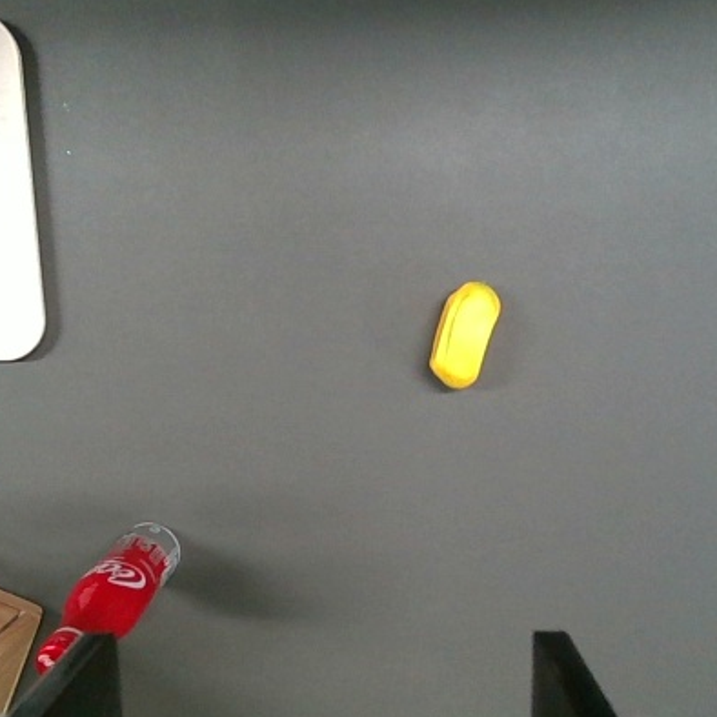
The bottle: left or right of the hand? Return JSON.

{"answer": "left"}

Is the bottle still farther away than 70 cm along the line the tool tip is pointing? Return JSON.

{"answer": false}

